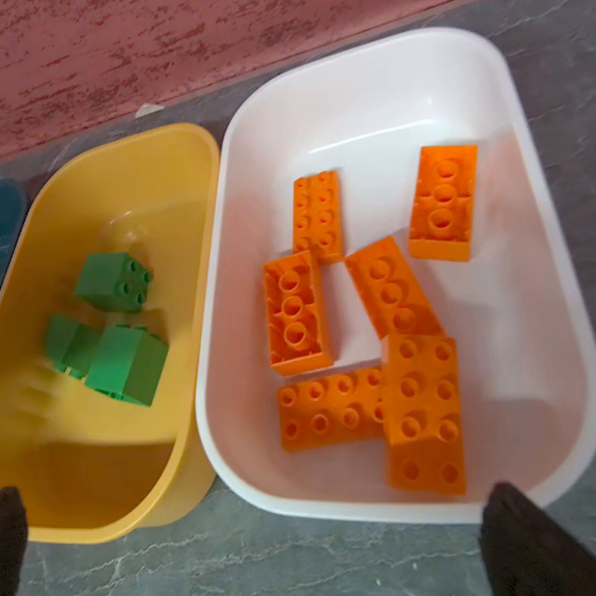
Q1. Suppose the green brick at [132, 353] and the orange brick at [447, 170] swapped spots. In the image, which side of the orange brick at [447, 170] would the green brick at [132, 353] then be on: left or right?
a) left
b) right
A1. b) right

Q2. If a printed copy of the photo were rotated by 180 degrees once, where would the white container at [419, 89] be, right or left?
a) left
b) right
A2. a) left

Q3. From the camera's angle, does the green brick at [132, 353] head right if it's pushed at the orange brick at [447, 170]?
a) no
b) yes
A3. b) yes

